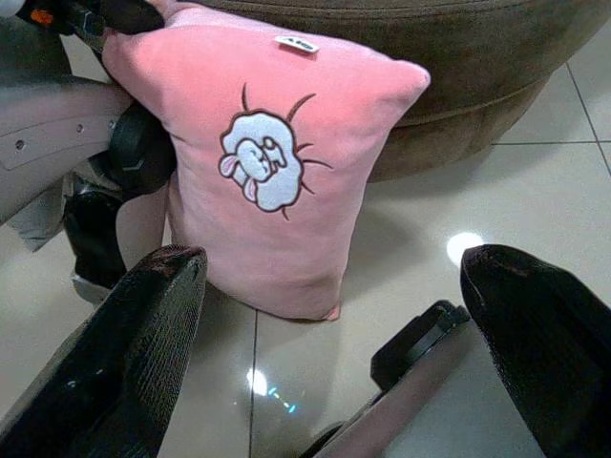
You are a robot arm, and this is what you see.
### Depth to point (223, 408), please. No need to be exact.
roughly 51cm

### Depth to the small label seen at (295, 43), please. No need to be exact.
roughly 27cm

### Depth to the white sheep design seen at (259, 156), please. No need to be exact.
roughly 29cm

### Depth to point (500, 227), please. No need to be exact.
roughly 61cm

### Depth to point (341, 235), please. No need to be exact.
roughly 36cm

### Depth to point (537, 269), please. No need to be exact.
roughly 8cm

### i need the depth for point (234, 208)
No need to be exact.
roughly 33cm

